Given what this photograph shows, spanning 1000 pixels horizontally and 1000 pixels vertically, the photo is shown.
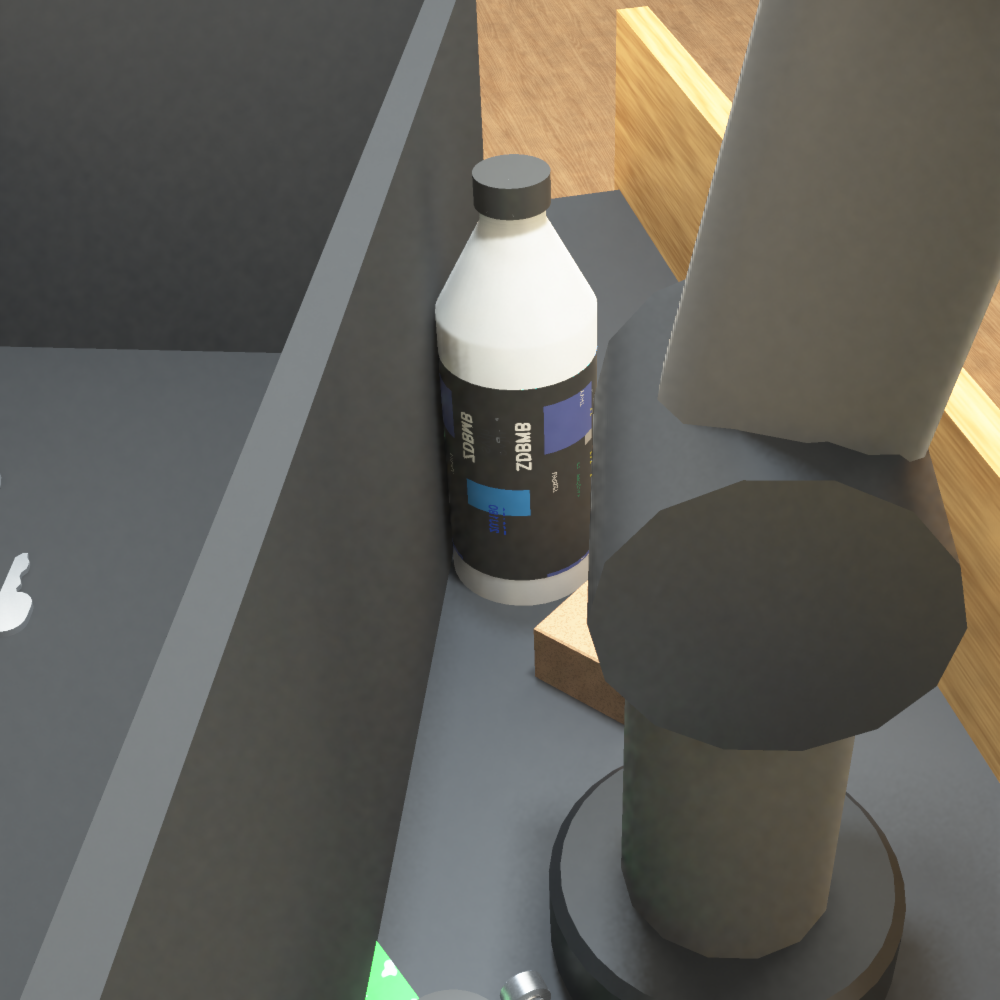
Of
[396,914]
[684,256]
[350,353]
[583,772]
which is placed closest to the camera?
[350,353]

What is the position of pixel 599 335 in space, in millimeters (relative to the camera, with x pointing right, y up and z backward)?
(56, 93, -821)

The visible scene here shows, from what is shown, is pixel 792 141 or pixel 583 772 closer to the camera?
pixel 792 141

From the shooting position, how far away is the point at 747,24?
3.28 m

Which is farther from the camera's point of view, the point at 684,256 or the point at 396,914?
the point at 684,256

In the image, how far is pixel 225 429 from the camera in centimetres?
75.6

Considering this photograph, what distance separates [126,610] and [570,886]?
10.40 inches

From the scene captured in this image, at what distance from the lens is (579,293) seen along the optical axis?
57.2cm

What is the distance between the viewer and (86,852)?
271 millimetres

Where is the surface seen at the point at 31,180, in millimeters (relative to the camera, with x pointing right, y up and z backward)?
(-246, 168, -761)

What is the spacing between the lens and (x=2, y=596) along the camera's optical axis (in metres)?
0.65

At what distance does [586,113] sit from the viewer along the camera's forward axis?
2924 millimetres

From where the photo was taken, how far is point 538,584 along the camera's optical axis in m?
0.64

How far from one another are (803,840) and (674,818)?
3.9 cm

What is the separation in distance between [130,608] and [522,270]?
24.0cm

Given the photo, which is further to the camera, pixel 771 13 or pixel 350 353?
pixel 350 353

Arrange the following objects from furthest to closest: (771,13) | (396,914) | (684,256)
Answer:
(684,256) > (396,914) > (771,13)

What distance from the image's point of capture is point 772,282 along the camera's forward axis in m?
0.32

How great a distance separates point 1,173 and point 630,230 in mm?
379

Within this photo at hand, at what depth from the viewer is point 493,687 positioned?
0.61m

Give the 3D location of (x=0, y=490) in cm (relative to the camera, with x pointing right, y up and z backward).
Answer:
(-24.9, 0.5, -72.2)

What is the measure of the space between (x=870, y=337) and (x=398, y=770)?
291 mm

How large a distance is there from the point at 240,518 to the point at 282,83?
1.390ft
